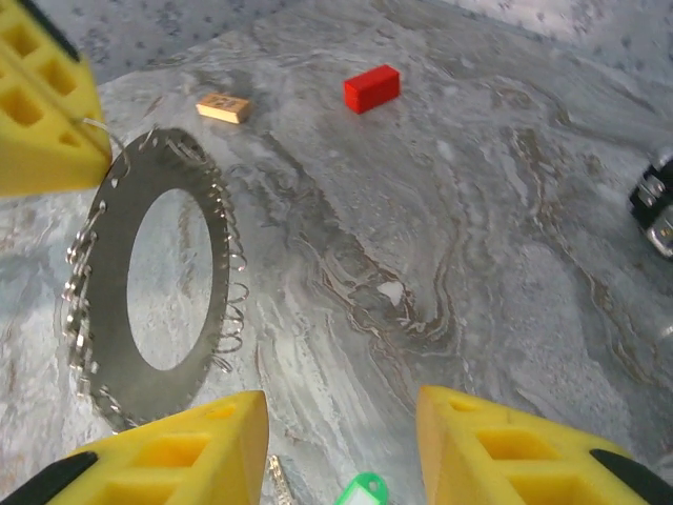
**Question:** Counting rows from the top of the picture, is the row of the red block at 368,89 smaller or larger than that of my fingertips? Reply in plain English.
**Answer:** The row number is smaller for the red block at 368,89.

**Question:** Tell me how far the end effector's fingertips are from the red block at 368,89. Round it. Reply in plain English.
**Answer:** The gap from the gripper tips to the red block at 368,89 is around 0.42 meters.

